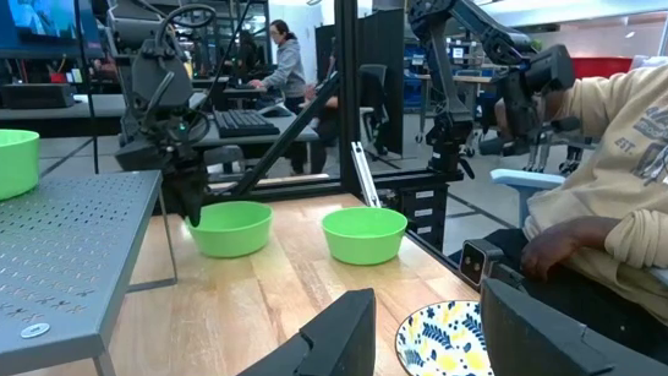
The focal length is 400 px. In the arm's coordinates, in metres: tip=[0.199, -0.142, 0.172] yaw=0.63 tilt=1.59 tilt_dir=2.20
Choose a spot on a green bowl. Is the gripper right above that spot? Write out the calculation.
Green bowl: pixel (355, 243)
Spot straight below the gripper: below the picture
Gap right in the picture ≈ -0.048 m
Gap up in the picture ≈ 0.370 m
Picture right, in the arm's axes = (cos(yaw), sin(yaw)) = (cos(0.63), sin(0.63)) = (0.808, 0.589)
Picture up, in the arm's axes = (-sin(yaw), cos(yaw)) = (-0.589, 0.808)
Move = gap right · picture right + gap up · picture up = -0.048 · (0.808, 0.589) + 0.370 · (-0.589, 0.808) = (-0.257, 0.271) m
Goal = tip + move = (0.199, -0.142) + (-0.257, 0.271) = (-0.058, 0.129) m
Length of the move = √((-0.257)² + 0.271²) = 0.373 m
Lined up (within 0.02 m)? 0.373 ≥ 0.02, so no
